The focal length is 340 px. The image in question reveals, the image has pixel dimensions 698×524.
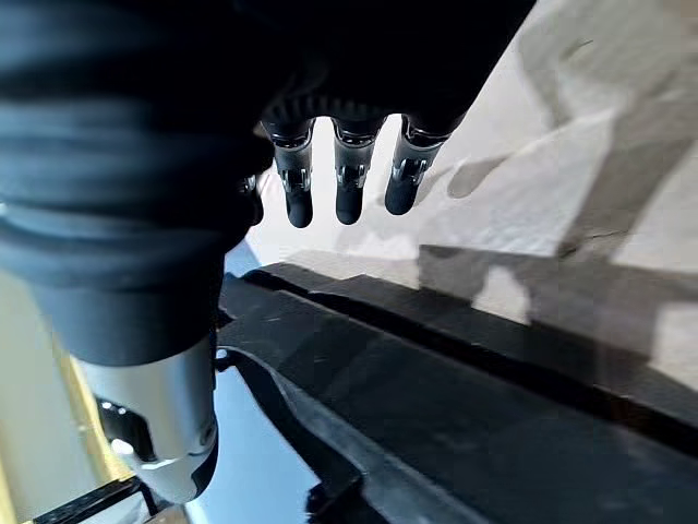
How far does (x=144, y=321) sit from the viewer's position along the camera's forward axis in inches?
2.38

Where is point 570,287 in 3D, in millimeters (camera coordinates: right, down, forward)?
(94, 4, 137)

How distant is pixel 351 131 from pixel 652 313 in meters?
0.122

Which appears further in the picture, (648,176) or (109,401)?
(648,176)

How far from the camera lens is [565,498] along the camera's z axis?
0.077 m

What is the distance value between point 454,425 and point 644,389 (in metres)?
0.073

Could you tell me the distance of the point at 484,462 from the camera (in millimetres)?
86

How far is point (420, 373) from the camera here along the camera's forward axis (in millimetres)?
115

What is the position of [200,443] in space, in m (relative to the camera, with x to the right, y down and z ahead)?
(-0.033, 0.042, 0.087)

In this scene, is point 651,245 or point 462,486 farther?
point 651,245

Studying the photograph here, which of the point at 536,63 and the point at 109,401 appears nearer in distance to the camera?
the point at 109,401

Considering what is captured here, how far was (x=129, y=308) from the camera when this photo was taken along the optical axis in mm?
58

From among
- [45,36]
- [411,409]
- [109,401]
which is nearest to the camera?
[45,36]

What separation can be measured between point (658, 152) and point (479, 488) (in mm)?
115

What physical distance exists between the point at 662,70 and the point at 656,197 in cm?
3.8

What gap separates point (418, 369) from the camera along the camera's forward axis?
0.385 ft

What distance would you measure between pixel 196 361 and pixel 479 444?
74mm

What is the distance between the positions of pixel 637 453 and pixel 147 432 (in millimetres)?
115

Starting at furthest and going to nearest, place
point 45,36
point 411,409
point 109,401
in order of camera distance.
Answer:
point 411,409
point 109,401
point 45,36

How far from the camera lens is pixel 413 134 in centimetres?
10.8

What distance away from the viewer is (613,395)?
0.115 metres

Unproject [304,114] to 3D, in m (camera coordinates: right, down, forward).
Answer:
(-0.006, -0.037, 0.079)

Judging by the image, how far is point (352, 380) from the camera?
0.386 feet
